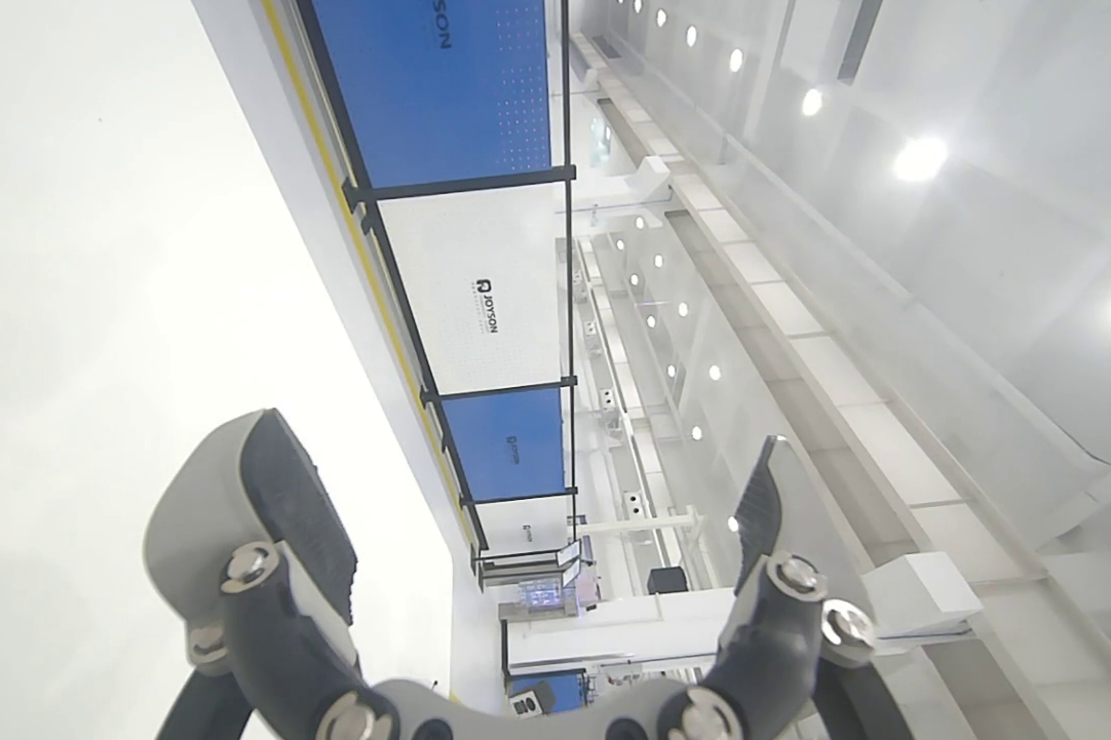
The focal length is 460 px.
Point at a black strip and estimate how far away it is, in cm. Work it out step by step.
Position in the image: (552, 174)
Edges: (355, 197), (576, 172)
Apparent size = sqrt((576 - 355)^2 + (197 - 172)^2) = 222 px
Physical size: about 104.9 cm
Depth = focal length * physical size / apparent size = 460 * 104.9 / 222 = 217.4 cm
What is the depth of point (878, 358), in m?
3.720
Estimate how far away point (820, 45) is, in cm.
353.0
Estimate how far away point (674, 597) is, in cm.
412.2
